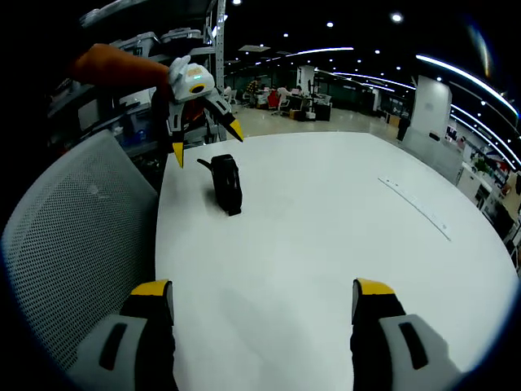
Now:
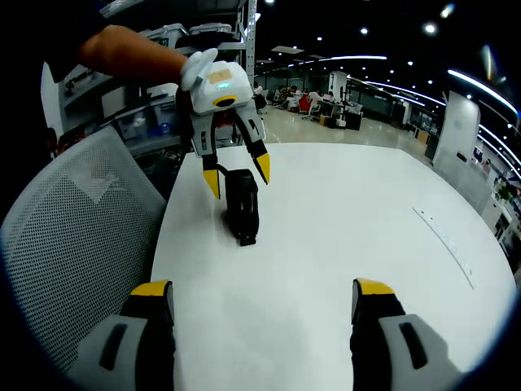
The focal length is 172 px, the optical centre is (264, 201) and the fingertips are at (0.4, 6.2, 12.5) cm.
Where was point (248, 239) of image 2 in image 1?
[234, 211]
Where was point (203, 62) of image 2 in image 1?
[183, 63]
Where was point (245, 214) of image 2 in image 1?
[230, 189]
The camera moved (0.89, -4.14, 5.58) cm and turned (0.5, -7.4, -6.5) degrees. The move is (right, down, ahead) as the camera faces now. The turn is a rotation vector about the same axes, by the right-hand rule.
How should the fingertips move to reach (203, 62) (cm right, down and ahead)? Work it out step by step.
Match in image 1: (183, 63)
Lens distortion: too large to triangulate
Estimated depth ≈ 14.2 cm
Right of the camera ≈ -7.0 cm
Down from the camera ≈ -16.1 cm
Offset = (right, down, depth) - fingertips = (-7.0, -16.1, 14.2) - (0.4, 6.2, 12.5) = (-7.4, -22.3, 1.7) cm
Between the fingers? no
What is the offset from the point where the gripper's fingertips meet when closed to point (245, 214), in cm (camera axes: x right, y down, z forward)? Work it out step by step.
Match in image 1: (230, 189)
Lens distortion: small
Without the rotation = (230, 189) rotated by (-0.5, 7.4, 6.5) degrees = (254, 188)
Parallax in y = 188 - 214 = -26 px
Pixels from centre = 188 - 201 = -13 px
Depth = (focal length · move down - pixels from centre · move ahead) / parallax = (172 · (-4.14) - (-13) · 5.58) / (-26) = (-712.08 - (-72.54)) / (-26) = -639.54 / (-26) = 24.6 cm
Right of the camera = (x - centre x) · depth / focal length = (245 - 264) · 24.6 / 172 = -2.7 cm
Down from the camera = (y - centre y) · depth / focal length = (214 - 201) · 24.6 / 172 = 1.9 cm
Offset = (right, down, depth) - fingertips = (-2.7, 1.9, 24.6) - (0.4, 6.2, 12.5) = (-3.1, -4.3, 12.1) cm
Between the fingers? no
